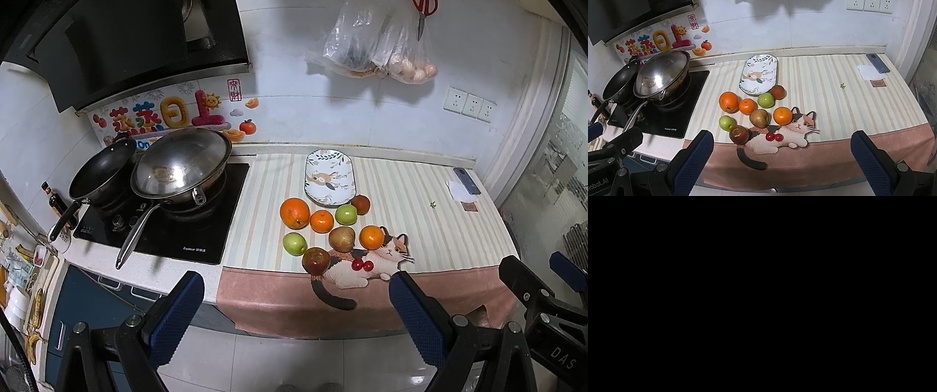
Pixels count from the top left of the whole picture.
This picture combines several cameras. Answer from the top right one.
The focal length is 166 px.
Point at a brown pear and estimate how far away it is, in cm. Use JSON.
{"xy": [759, 118], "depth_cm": 52.9}
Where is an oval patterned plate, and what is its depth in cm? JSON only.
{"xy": [759, 74], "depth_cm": 75.4}
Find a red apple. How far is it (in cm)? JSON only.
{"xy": [739, 134], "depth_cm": 48.9}
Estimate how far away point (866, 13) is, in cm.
67.8
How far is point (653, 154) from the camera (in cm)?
47.7
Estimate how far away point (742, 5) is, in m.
0.661
